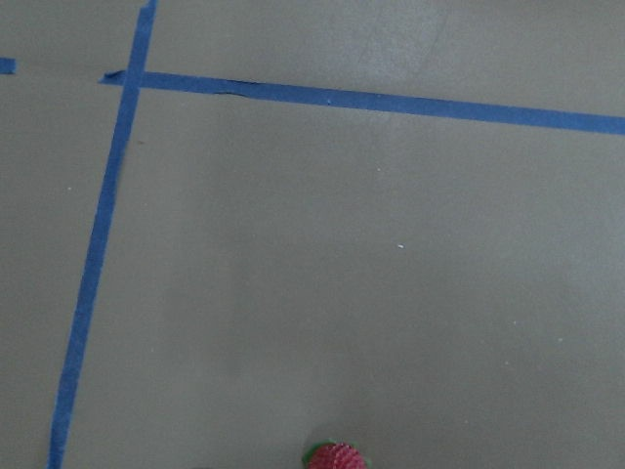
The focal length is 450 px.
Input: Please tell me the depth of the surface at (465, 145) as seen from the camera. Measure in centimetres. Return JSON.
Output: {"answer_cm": 24.6}
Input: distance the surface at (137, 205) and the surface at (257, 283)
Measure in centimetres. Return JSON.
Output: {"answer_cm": 7.9}
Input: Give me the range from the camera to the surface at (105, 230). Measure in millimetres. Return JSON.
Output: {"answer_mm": 246}
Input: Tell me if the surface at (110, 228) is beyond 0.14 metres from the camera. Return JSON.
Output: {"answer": true}
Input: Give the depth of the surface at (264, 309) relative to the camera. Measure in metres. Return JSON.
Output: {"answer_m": 0.236}
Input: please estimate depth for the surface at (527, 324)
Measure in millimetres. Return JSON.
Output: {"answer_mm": 230}
